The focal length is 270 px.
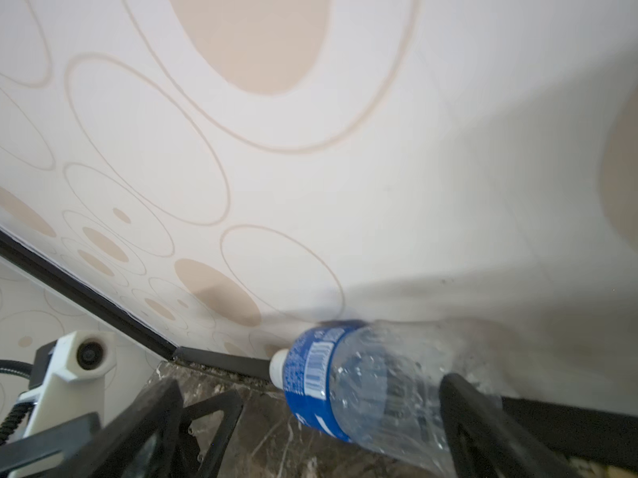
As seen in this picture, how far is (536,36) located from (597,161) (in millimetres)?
38

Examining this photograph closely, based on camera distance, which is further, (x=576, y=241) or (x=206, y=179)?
(x=206, y=179)

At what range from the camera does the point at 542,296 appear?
11.6 cm

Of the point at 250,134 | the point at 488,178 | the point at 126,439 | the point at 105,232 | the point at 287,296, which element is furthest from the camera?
the point at 105,232

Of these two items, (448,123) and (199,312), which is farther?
(199,312)

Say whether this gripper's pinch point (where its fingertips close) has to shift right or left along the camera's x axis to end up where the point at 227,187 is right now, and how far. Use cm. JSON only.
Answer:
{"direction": "left", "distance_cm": 4.8}

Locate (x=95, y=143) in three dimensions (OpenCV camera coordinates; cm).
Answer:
(-14.7, -5.8, 16.9)

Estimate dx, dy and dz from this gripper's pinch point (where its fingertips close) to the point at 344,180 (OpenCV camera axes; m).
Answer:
(0.015, -0.073, 0.020)

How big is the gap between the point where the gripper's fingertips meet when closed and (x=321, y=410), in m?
0.079

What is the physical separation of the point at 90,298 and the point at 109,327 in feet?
0.235

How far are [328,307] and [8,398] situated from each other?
63.5 centimetres

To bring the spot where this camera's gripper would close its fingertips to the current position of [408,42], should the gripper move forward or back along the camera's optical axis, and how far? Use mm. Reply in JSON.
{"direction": "back", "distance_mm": 21}

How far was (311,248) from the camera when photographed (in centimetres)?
16.0

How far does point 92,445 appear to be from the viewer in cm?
6.5

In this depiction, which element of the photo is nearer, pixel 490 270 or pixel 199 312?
pixel 490 270

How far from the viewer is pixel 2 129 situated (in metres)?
0.201

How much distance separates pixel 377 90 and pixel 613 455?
0.587ft

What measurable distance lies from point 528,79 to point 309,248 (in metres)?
0.117

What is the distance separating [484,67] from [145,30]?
0.389ft

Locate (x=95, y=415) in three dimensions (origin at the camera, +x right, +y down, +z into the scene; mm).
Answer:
(-103, 76, 120)

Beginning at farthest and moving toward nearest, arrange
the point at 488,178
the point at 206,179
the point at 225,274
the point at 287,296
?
the point at 225,274, the point at 287,296, the point at 206,179, the point at 488,178

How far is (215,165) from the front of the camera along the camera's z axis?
0.141 m

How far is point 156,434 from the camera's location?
0.278 feet

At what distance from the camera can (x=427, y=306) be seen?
0.152 meters

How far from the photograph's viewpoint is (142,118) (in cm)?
13.6

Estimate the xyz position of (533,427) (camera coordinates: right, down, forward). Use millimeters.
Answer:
(114, 94, 147)

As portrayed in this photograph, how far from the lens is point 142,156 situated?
15.9cm
